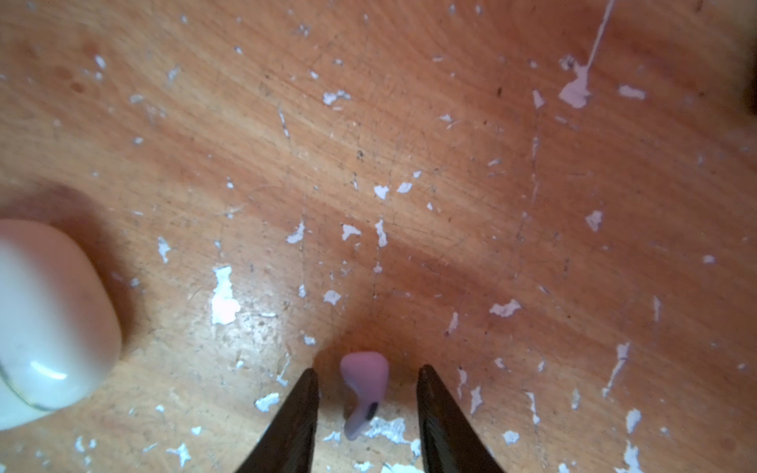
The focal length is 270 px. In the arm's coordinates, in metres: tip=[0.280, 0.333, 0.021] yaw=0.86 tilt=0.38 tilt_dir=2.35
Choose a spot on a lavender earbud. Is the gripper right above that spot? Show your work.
Lavender earbud: pixel (365, 383)
Spot straight below the gripper: (366, 377)
Gap right in the picture ~ 0.000 m
Gap up in the picture ~ -0.001 m
Picture right, in the arm's axes = (cos(yaw), sin(yaw)) = (cos(0.86), sin(0.86)) = (0.652, 0.758)
Picture up, in the arm's axes = (-sin(yaw), cos(yaw)) = (-0.758, 0.652)
Move = gap right * picture right + gap up * picture up = 0.000 * (0.652, 0.758) + (-0.001) * (-0.758, 0.652) = (0.001, -0.001) m
Target = tip + move = (0.280, 0.333) + (0.001, -0.001) = (0.281, 0.332) m
Distance to move = sqrt(0.001**2 + (-0.001)**2) = 0.001 m
Lined up (within 0.02 m)? 0.001 < 0.02, so yes
